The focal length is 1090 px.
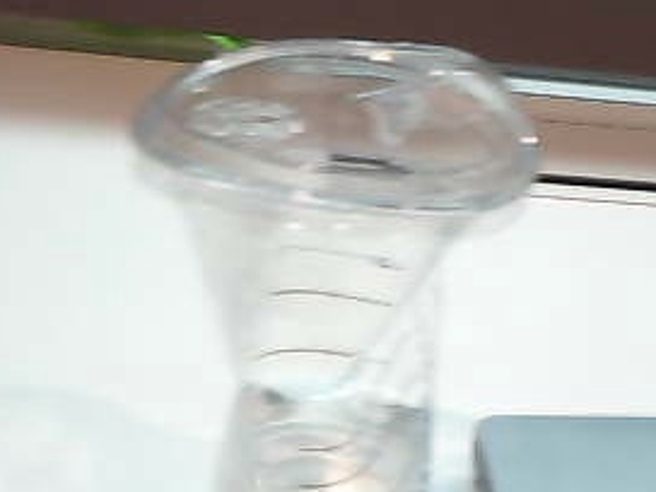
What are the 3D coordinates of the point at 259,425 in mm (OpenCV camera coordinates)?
(-17, 45, 277)

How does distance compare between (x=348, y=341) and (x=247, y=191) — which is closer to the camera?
(x=247, y=191)

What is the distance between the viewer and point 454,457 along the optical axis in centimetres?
36.9

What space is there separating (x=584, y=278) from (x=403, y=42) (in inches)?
9.55

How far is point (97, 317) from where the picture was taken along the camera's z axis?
1.421 feet

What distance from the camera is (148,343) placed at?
42.0 centimetres

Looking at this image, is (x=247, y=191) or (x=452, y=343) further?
(x=452, y=343)

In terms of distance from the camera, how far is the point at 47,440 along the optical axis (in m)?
0.366

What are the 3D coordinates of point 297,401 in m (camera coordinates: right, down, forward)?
(-0.007, 0.038, 0.266)

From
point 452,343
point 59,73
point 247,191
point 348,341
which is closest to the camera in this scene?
point 247,191

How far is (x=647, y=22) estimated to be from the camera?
65.9 centimetres

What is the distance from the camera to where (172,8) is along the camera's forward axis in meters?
0.669

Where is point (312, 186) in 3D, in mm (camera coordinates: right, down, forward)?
(-3, -12, 229)

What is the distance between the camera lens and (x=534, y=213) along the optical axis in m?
0.544

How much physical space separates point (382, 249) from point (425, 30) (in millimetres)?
457

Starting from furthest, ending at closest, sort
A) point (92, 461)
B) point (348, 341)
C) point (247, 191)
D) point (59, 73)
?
point (59, 73), point (92, 461), point (348, 341), point (247, 191)

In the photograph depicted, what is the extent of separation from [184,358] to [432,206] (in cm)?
20.5

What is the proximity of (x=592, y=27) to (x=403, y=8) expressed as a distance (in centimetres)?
11.6

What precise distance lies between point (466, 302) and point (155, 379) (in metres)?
0.137

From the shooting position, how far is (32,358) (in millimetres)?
407

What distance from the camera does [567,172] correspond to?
59.0cm

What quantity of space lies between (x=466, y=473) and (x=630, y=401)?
8.3 centimetres
